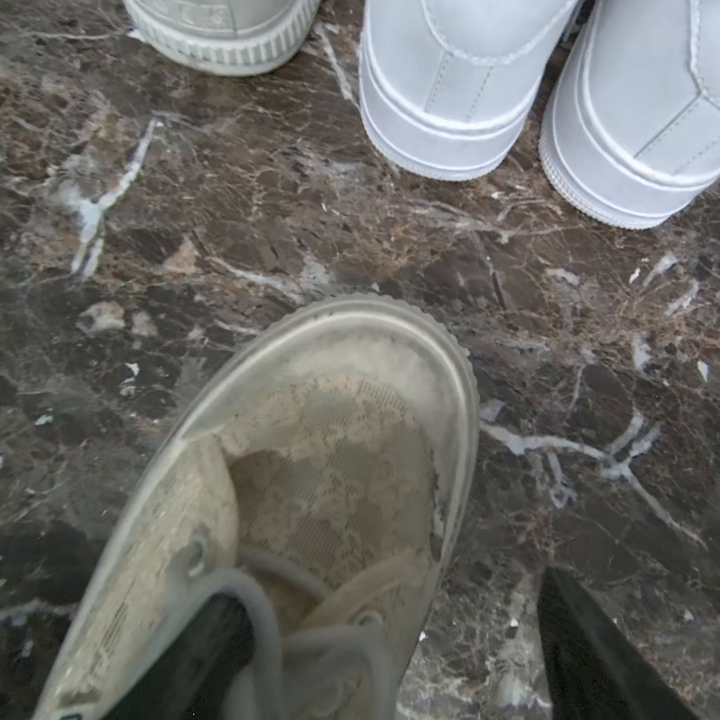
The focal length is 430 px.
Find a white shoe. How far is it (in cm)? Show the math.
Position in the image: (224, 13)
Endpoints: (130, 14), (314, 14)
Size in pixels = 314 − 130 = 184 px
True size ≈ 7.5 cm
Distance from the camera = focal length × true size ÷ size in pixels = 430 × 7.5 ÷ 184 = 17.5 cm
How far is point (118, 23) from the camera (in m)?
0.193
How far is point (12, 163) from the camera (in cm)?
17.5
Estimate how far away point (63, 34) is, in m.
0.188
